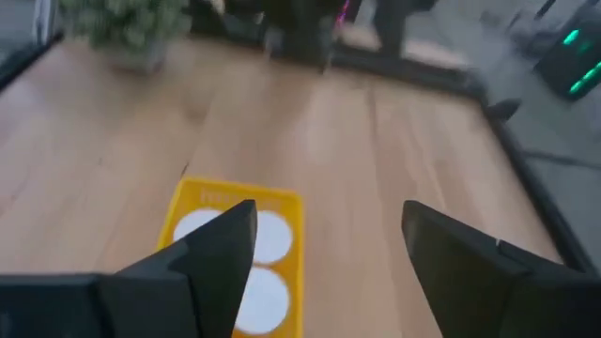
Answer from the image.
The distance separating the basket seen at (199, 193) from the fingertips is 19.2 cm.
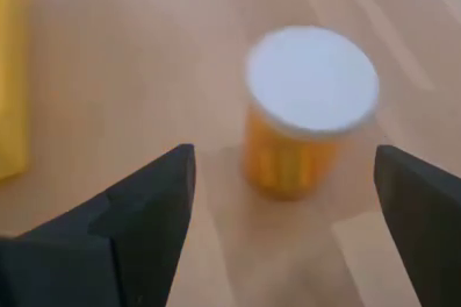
The distance separating the pill bottle seen at (312, 77) from the fingertips is 3.0 cm.
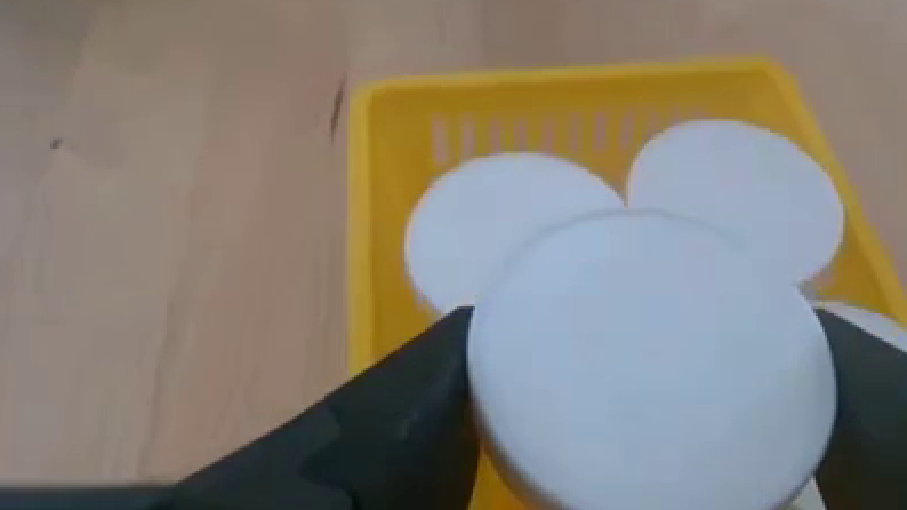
The distance separating the basket seen at (581, 115) from the fingertips is 9.6 cm.
